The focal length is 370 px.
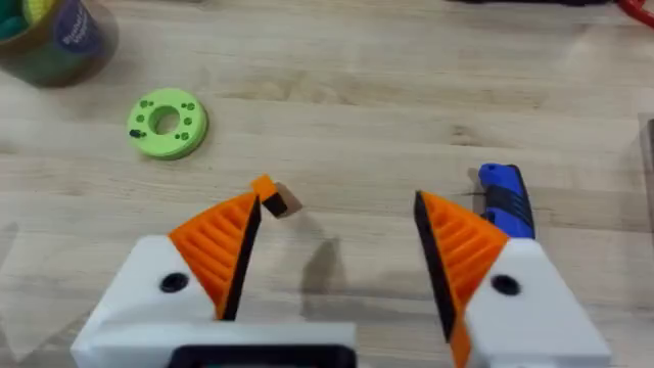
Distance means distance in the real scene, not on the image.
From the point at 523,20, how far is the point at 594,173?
21.7 centimetres

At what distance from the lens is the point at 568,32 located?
0.49 m

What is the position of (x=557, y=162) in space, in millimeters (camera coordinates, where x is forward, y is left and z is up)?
(440, -266, 19)

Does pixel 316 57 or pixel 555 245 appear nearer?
pixel 555 245

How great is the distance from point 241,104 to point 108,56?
19.5cm

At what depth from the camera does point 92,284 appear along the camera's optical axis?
0.41 m

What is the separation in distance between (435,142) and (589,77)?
216mm

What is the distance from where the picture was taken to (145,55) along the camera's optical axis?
1.612ft

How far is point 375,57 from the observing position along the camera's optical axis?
0.48 metres

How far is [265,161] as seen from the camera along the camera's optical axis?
0.45 metres

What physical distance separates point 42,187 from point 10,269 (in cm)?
9.6

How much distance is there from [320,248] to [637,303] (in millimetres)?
342

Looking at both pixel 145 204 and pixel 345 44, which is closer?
pixel 145 204

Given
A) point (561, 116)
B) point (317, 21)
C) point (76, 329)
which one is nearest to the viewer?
point (76, 329)

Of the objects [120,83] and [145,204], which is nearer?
[145,204]

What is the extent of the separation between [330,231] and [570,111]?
328 millimetres

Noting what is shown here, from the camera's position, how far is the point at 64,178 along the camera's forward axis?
0.45m

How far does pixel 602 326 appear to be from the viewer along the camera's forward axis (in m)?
0.39

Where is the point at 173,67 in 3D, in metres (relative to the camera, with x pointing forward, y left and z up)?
(0.485, 0.206, 0.144)

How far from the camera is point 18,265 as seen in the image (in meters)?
0.42

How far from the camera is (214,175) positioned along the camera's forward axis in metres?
0.44

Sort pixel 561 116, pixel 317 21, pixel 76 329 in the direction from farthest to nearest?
pixel 317 21 → pixel 561 116 → pixel 76 329

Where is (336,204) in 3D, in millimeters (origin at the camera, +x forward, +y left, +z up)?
(432, -6, -31)
